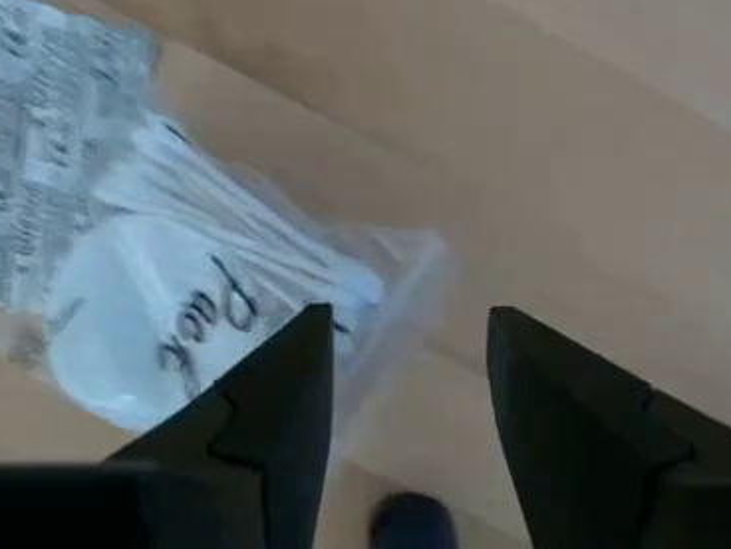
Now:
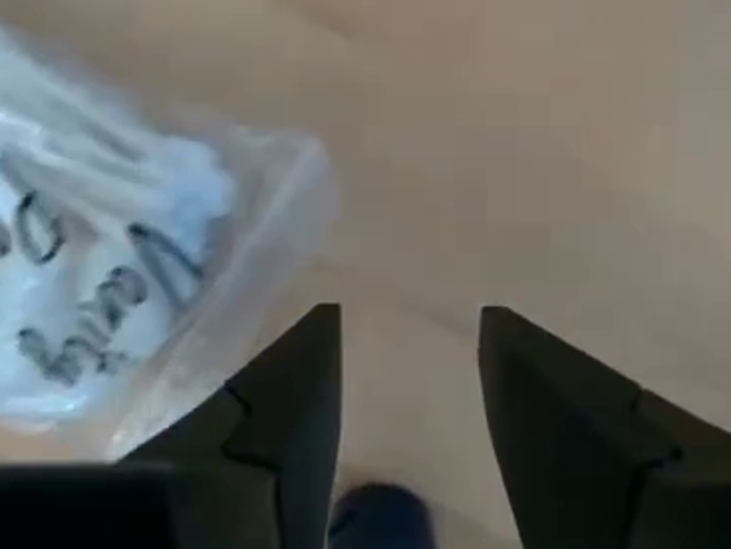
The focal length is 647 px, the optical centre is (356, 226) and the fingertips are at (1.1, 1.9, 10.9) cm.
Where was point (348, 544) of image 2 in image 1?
[384, 544]
